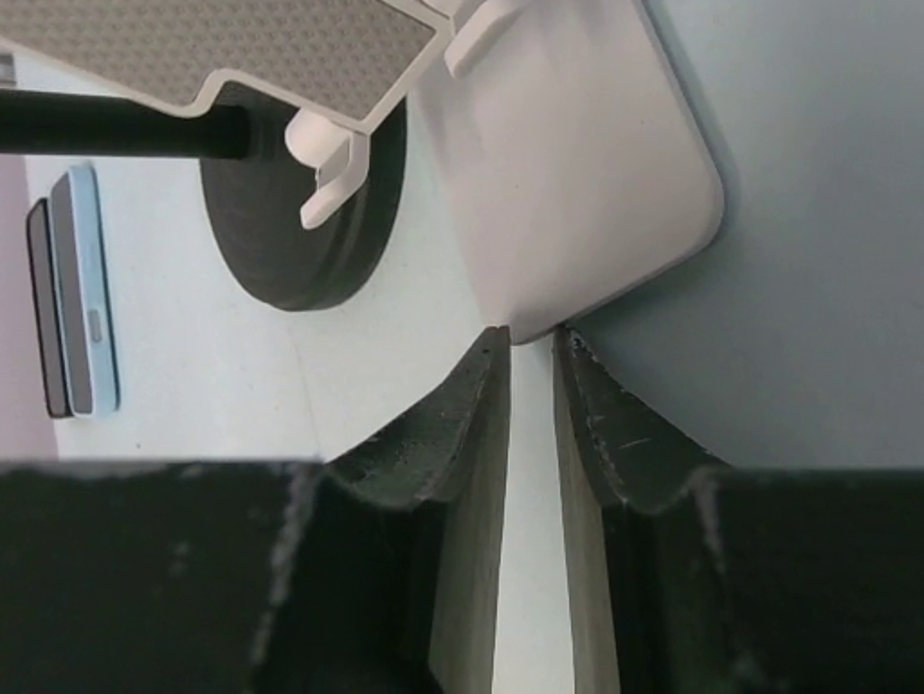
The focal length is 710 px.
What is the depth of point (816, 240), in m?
0.112
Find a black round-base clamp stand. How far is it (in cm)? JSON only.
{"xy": [296, 269], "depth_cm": 20.8}
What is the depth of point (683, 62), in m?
0.127
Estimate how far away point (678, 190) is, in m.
0.126
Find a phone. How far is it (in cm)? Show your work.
Pixel: (74, 208)
Edge pixels: (68, 168), (94, 415)
Size in the image = √((94 − 68)² + (415 − 168)²) = 248 px
Actual size ≈ 14.7 cm
Depth = focal length × actual size ÷ size in the image = 710 × 14.7 ÷ 248 = 42.1 cm
